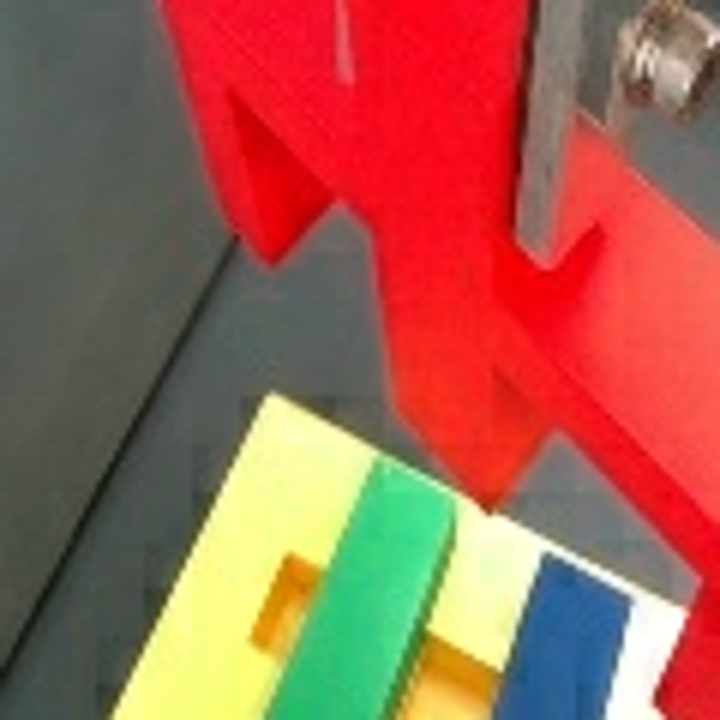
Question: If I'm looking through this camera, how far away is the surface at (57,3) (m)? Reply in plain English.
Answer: About 0.468 m.

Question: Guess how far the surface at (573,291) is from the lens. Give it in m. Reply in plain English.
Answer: Looks like 0.159 m.

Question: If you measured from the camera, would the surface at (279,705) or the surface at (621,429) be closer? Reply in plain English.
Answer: the surface at (621,429)

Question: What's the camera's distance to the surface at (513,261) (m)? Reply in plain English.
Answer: The camera is 0.161 m from the surface at (513,261).

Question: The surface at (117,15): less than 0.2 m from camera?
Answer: Nope

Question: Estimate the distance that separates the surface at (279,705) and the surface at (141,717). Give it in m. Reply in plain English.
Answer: It comes to 0.063 m.

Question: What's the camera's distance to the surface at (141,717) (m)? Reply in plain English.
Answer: The depth is 0.366 m.

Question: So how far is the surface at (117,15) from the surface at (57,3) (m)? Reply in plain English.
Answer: ~0.032 m

